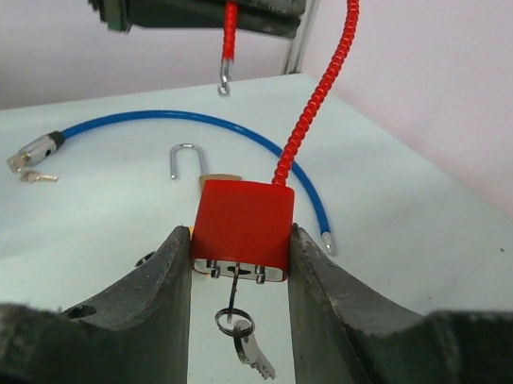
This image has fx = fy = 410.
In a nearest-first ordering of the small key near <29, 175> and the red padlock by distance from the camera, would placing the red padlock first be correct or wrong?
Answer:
correct
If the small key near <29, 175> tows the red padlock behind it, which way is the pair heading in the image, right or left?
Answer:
left
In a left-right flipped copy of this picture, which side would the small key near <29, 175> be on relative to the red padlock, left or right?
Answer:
right
